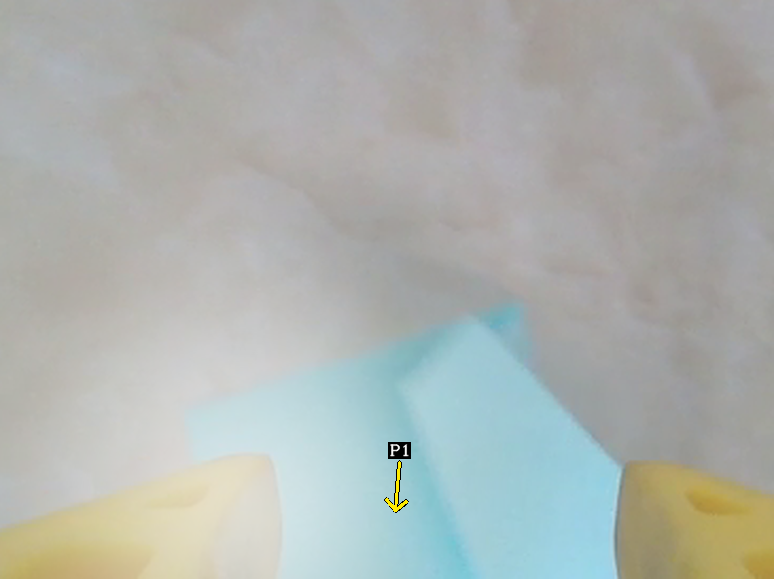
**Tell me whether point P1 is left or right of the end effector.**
left

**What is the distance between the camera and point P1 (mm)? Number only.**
211

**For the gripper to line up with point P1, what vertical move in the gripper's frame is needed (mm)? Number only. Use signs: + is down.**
+92

